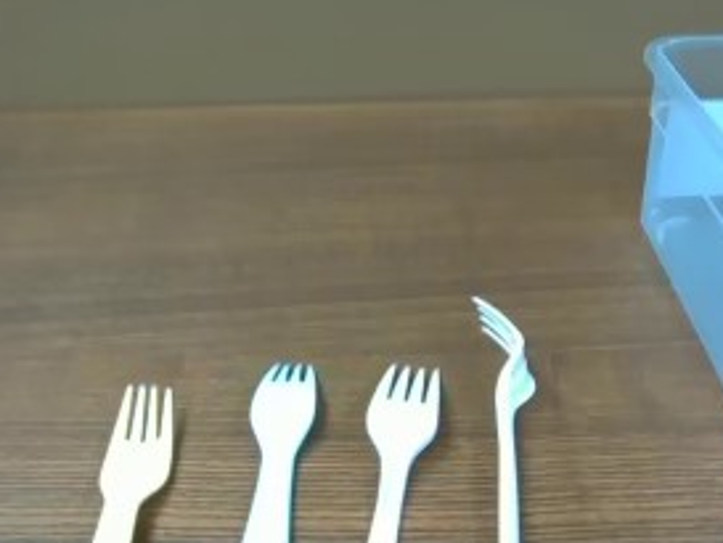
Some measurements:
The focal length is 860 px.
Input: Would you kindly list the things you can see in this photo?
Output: I can see some forks and a translucent blue bin on a brown wood-grain surface.
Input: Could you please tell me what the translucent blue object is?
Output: It is a plastic bin.
Input: Checking: how far is the forks at (276, 525) from point (342, 332)?
Output: Around 115 millimeters, point to point.
Input: Tell me the distance from the viewpoint to the forks at (276, 525).
Output: 306 millimeters from the camera.
Input: Which is farther from the spot the photo was taken from, point (342, 332) or point (586, 109)?
Output: I think point (586, 109).
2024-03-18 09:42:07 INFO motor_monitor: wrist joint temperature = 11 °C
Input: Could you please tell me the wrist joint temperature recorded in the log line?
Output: The recorded wrist joint temperature is 11 °C.
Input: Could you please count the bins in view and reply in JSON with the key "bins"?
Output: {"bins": 1}
